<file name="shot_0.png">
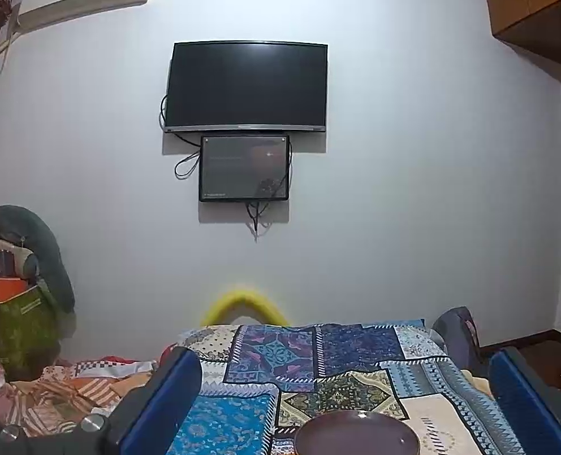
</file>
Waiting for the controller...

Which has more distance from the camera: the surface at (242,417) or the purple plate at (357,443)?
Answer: surface at (242,417)
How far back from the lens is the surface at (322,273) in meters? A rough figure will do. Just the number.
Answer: 1.6
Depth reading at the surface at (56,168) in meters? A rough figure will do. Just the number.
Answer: 1.5
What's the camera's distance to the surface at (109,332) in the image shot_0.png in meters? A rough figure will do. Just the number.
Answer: 1.5
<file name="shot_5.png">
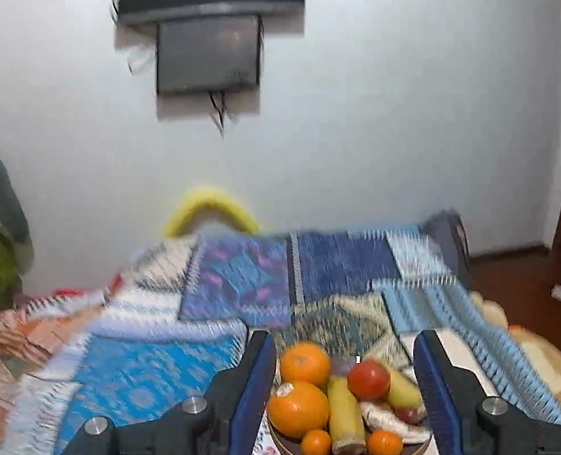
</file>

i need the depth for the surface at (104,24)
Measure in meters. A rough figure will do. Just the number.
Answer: 1.1
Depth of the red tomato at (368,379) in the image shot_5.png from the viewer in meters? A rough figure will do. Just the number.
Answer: 0.3
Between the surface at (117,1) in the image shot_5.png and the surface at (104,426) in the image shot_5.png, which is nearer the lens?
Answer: surface at (104,426) in the image shot_5.png
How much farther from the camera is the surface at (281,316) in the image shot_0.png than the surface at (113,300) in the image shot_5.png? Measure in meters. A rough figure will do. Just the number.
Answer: 1.1
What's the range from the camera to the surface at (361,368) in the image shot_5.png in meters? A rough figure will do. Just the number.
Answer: 0.4
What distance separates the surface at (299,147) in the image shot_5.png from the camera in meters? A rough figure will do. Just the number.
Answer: 1.4
